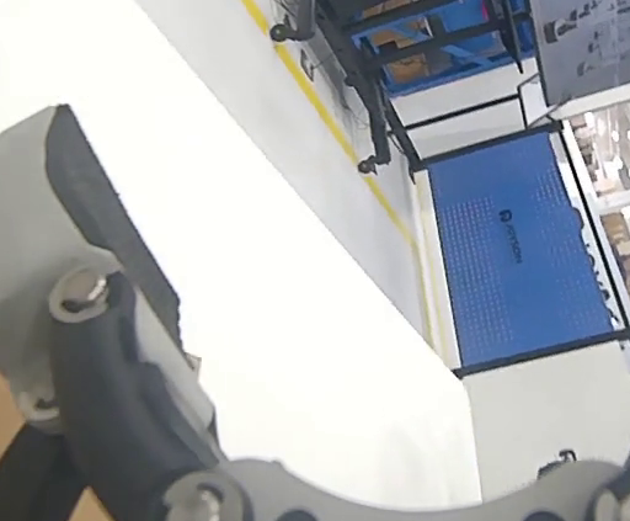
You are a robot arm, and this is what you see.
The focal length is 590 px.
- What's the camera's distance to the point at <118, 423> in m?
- ~0.08 metres
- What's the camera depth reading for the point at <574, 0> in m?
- ~2.27 metres
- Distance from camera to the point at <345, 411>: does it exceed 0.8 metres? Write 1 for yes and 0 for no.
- 0
